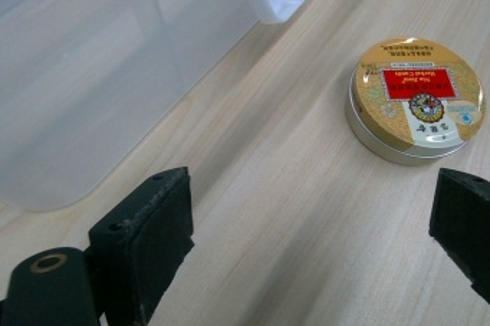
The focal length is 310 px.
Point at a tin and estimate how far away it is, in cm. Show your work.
Position in the image: (414, 101)
Endpoints: (365, 54), (458, 147)
Apparent span = √((458 − 365)² + (147 − 54)²) = 132 px
Actual span ≈ 6.7 cm
Distance from the camera = focal length × actual span / apparent span = 310 × 6.7 / 132 = 15.7 cm
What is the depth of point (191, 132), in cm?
16.5
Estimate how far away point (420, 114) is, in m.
0.154
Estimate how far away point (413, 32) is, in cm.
20.9
